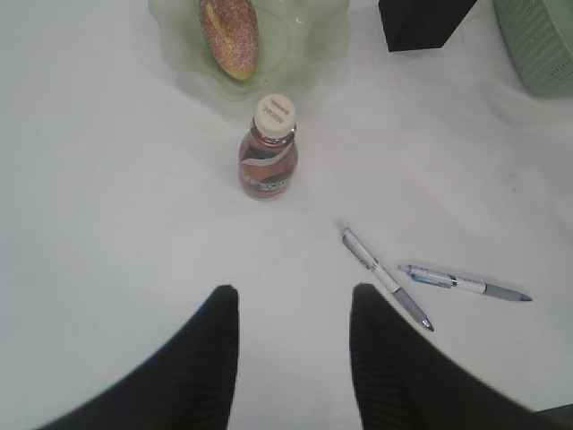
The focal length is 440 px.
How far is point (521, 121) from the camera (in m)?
0.544
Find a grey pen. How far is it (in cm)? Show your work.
Location: (364, 255)
Opposite edges: (337, 225), (432, 331)
Apparent size = sqrt((432 - 337)**2 + (331 - 225)**2) = 142 px
Real size ~ 14.7 cm
Distance from the camera = focal length * real size / apparent size = 440 * 14.7 / 142 = 45.5 cm
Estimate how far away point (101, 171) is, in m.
0.474
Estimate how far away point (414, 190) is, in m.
0.505
